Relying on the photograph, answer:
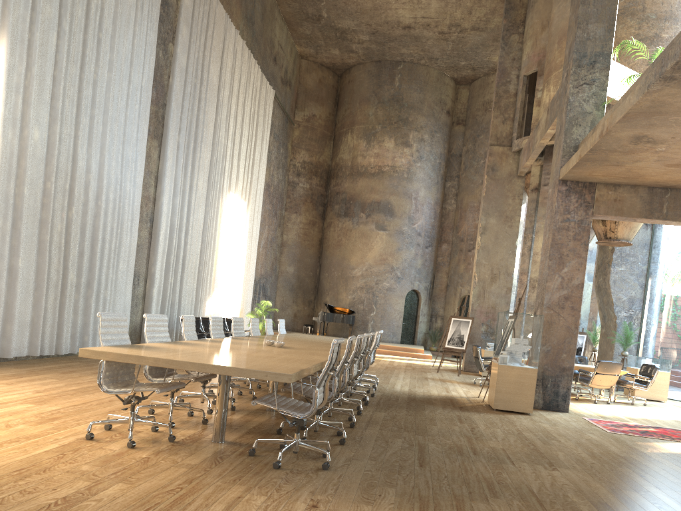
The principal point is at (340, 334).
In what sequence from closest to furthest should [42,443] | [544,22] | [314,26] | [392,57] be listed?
[42,443] → [544,22] → [314,26] → [392,57]

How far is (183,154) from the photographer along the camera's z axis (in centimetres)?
1336

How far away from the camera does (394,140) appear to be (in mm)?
23402

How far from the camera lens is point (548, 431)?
25.0ft

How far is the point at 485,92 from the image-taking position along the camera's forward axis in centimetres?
2370

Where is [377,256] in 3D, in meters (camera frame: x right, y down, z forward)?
(1.49, -3.15, 23.56)

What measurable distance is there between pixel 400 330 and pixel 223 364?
65.2ft

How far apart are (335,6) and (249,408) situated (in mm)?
17537

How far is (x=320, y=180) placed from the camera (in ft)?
82.3

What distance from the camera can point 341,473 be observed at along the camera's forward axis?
4.49m

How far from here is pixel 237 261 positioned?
719 inches

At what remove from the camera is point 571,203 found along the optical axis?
9724 millimetres

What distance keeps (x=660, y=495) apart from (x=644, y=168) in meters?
5.61

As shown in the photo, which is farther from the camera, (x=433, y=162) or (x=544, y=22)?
(x=433, y=162)

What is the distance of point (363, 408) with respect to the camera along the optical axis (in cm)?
788

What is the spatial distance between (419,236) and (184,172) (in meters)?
12.3

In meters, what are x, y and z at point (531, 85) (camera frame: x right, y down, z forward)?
(5.73, -7.48, 17.57)

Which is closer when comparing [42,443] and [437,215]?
[42,443]

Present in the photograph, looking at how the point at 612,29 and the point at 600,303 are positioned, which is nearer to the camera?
the point at 612,29

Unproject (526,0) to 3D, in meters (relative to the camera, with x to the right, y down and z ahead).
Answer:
(5.25, -9.43, 16.52)

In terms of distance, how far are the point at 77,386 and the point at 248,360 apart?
11.3 feet

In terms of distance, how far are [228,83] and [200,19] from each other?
2.25m

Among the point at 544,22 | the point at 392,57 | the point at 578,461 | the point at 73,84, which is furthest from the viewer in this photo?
the point at 392,57
